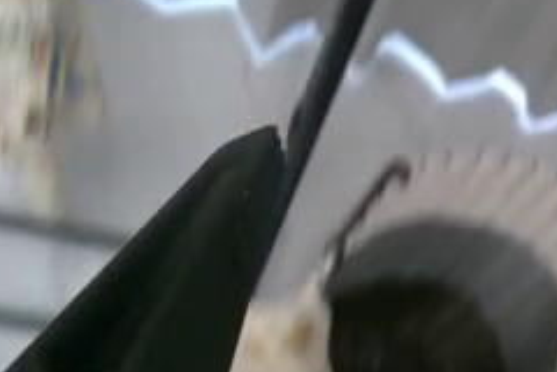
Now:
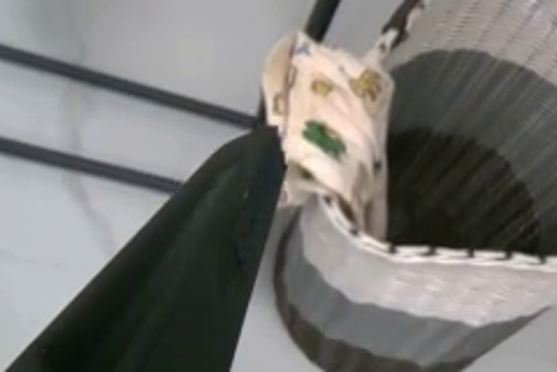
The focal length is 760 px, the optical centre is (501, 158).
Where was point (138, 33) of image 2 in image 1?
[121, 180]
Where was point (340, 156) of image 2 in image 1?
out of view
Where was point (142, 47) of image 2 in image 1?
[126, 195]
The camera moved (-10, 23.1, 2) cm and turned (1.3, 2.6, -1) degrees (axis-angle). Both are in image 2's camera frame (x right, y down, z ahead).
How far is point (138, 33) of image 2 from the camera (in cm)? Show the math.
In image 1: (121, 180)
Lens distortion: small
With the camera's turn undone = (121, 180) rotated by (-1.3, -2.6, 1) degrees = (76, 191)
Disparity in y = 191 − 33 = 158 px
Pixels from centre = 191 − 158 = 33 px
Depth = (focal length × move down − pixels from centre × move ahead) ÷ disparity = (760 × 23.1 − 33 × 2) ÷ 158 = (17556 − 66) ÷ 158 = 17490 ÷ 158 = 110.7 cm
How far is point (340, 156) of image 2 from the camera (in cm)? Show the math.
In image 1: out of view, so can't triangulate
Depth ≈ 60.4 cm
